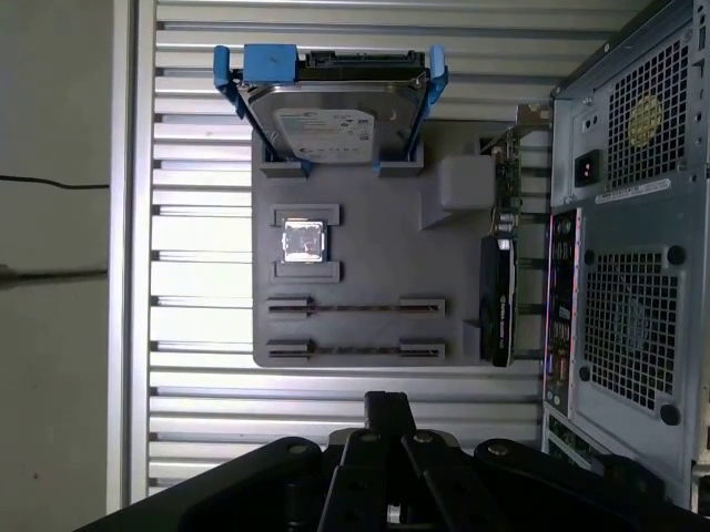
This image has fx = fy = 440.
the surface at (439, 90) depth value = 22.4 cm.
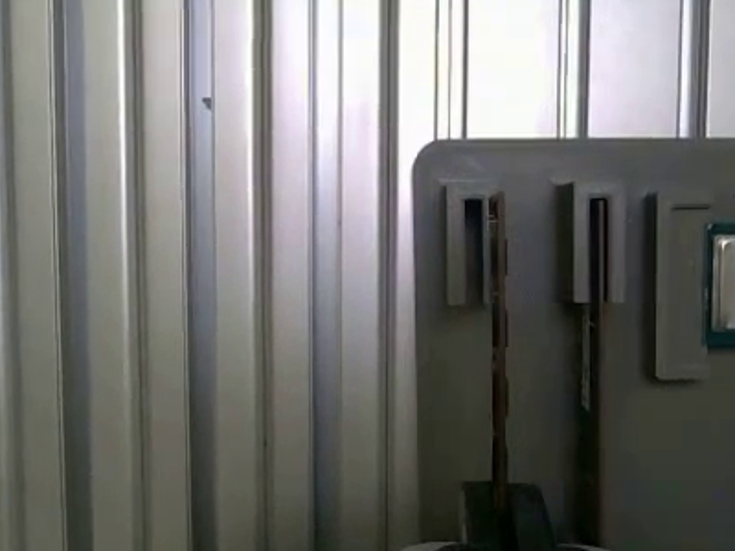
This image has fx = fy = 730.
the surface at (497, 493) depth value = 15.3 cm.
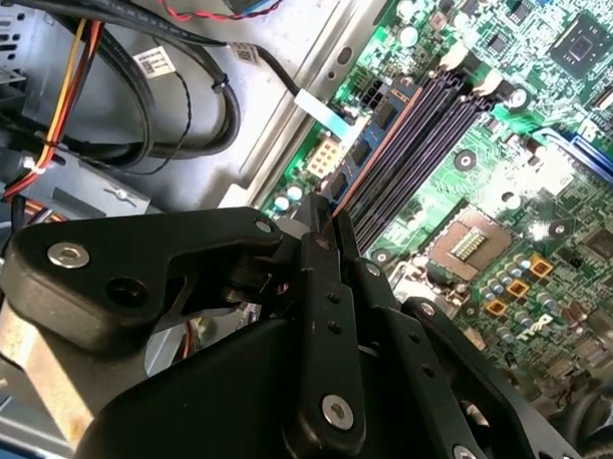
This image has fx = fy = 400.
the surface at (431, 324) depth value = 11.0 cm.
